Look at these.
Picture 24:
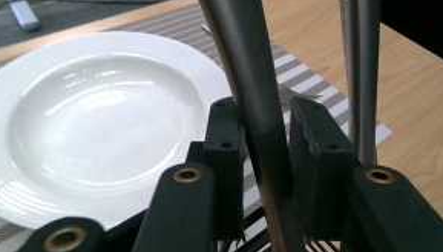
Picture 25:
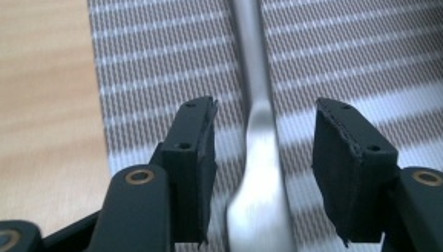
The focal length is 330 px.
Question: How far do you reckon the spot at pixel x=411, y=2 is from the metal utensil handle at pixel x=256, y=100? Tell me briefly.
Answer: Roughly 0.091 m in a straight line.

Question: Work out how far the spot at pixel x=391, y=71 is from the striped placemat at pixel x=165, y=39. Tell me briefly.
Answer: approx 0.093 m

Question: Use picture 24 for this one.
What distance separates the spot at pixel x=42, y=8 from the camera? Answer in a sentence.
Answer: I'd say 1.601 m.

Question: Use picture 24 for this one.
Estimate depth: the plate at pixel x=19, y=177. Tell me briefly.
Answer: Roughly 0.237 m.

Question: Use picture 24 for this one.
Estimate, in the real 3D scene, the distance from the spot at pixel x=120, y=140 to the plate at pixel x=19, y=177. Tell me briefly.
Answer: Best guess: 0.078 m.

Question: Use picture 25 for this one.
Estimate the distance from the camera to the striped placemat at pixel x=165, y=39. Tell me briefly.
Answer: Estimated at 0.136 m.

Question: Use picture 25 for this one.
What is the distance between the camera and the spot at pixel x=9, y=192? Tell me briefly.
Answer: Estimated at 0.112 m.

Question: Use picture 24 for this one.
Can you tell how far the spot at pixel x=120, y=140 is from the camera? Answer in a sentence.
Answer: The spot at pixel x=120, y=140 sits about 0.288 m away.

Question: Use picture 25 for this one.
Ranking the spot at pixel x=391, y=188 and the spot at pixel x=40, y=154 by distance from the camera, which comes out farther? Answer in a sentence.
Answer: The farther one is the spot at pixel x=40, y=154.

